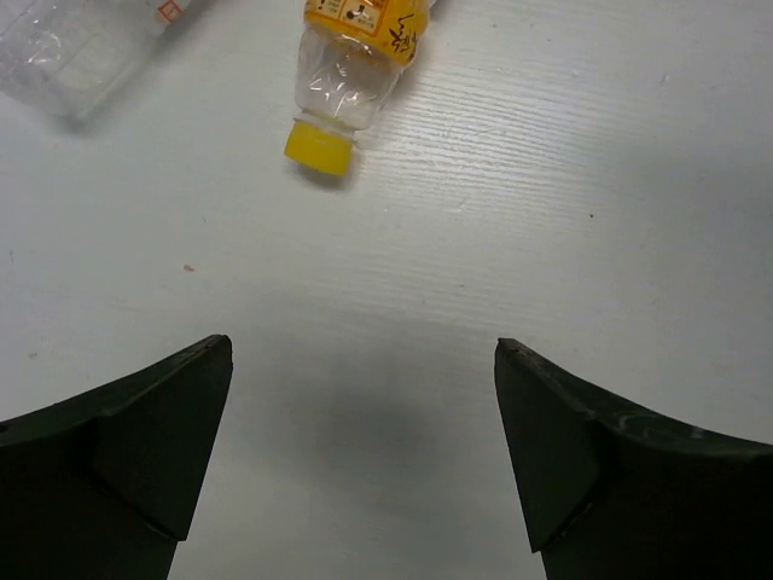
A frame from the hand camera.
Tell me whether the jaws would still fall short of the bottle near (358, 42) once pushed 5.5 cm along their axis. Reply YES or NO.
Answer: YES
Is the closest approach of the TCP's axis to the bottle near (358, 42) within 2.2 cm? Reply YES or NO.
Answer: NO
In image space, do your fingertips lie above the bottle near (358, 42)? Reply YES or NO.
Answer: NO
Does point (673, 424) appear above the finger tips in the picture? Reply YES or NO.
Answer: NO
